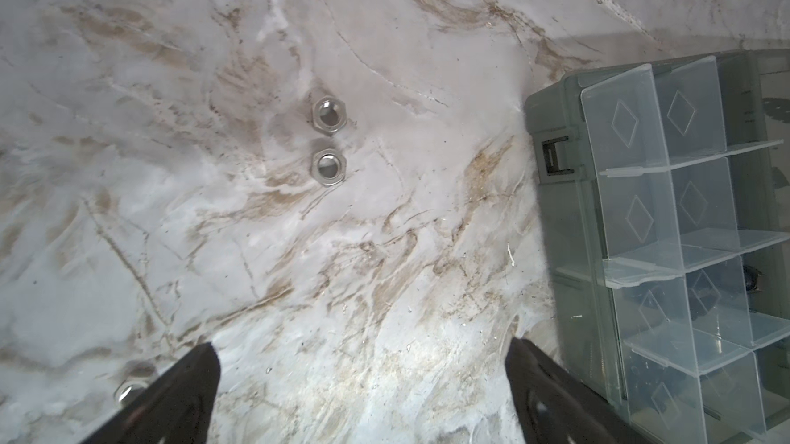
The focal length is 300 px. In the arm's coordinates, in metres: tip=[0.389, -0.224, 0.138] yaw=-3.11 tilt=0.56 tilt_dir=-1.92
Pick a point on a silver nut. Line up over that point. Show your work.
Silver nut: at (327, 162)
Where the gripper would land: (321, 275)
Gap right in the image ≈ 0.004 m
Gap up in the image ≈ 0.077 m
Image right, in the arm's axes = (cos(yaw), sin(yaw)) = (cos(-3.11), sin(-3.11)) = (-1.000, -0.032)
Image up, in the arm's axes = (-sin(yaw), cos(yaw)) = (0.032, -1.000)
Move = gap right * image right + gap up * image up = 0.004 * (-1.000, -0.032) + 0.077 * (0.032, -1.000) = (-0.002, -0.077) m
Target = tip + move = (0.389, -0.224) + (-0.002, -0.077) = (0.387, -0.301) m
Distance to move = sqrt((-0.002)^2 + (-0.077)^2) = 0.077 m
Lined up already (within 0.02 m)? 0.077 >= 0.02, so no
